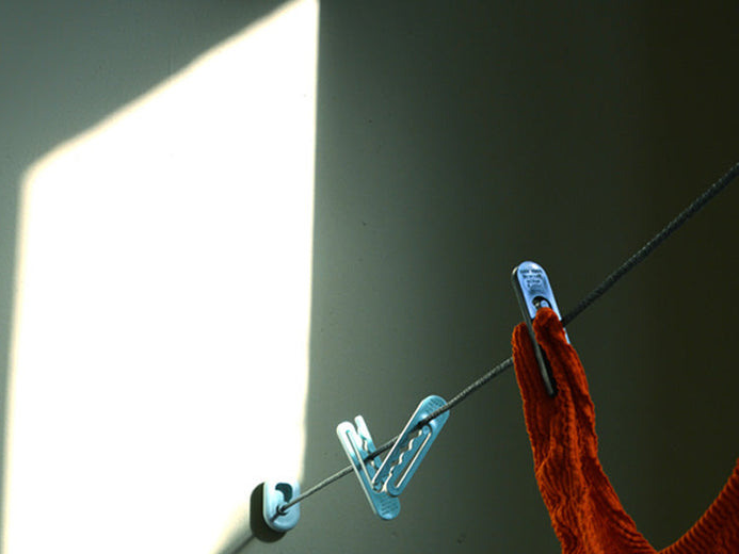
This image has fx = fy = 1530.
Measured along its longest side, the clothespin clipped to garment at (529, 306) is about 72mm.
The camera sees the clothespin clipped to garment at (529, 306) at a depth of 796mm.
